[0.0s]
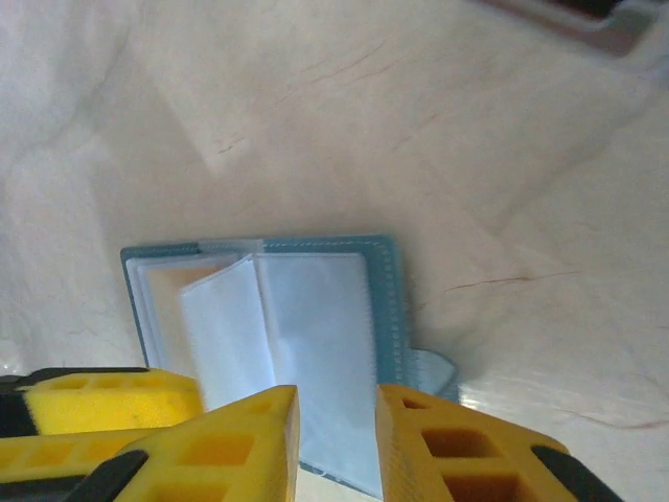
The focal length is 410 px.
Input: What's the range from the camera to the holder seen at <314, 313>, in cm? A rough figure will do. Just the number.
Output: 16
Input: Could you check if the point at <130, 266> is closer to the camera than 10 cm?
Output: nope
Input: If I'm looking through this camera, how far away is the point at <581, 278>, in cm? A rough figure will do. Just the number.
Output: 12
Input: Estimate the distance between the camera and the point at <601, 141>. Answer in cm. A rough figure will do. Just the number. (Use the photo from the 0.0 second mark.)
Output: 11
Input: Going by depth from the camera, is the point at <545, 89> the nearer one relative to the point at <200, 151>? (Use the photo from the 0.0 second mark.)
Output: yep
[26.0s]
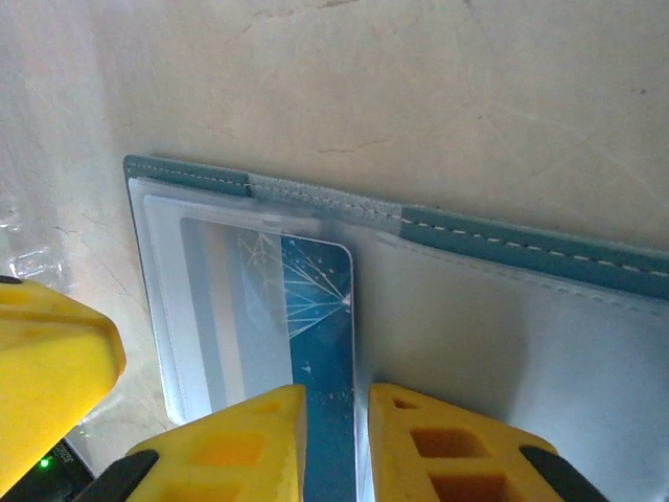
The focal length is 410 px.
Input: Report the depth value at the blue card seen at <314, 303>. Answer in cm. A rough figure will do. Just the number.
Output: 9
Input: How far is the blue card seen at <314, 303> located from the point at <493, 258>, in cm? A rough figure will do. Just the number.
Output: 4
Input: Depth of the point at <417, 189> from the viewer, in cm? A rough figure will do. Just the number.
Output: 8
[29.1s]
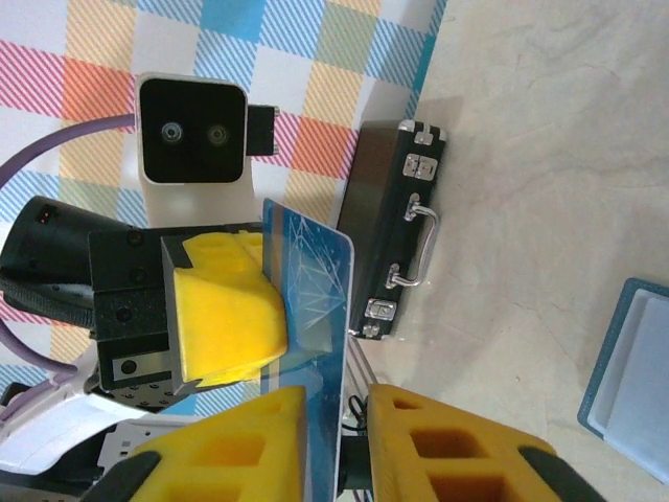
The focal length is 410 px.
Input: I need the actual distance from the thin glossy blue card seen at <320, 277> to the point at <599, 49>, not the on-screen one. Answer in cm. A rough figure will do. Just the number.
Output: 35
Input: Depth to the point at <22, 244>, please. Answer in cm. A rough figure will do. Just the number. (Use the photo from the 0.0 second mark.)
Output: 28
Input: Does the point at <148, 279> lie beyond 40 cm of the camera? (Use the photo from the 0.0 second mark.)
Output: nope
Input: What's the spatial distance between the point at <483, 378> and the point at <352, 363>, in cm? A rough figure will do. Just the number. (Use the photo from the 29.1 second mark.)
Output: 35
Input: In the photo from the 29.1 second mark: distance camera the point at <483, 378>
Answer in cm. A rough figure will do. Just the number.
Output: 38
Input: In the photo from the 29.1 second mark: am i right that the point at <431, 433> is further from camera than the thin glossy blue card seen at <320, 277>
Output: nope
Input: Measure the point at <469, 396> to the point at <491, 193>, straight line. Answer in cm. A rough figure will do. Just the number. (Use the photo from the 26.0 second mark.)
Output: 4
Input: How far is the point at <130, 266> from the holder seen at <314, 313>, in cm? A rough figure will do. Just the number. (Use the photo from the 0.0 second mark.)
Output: 12
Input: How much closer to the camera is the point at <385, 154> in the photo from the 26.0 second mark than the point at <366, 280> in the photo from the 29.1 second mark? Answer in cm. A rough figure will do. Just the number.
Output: 47
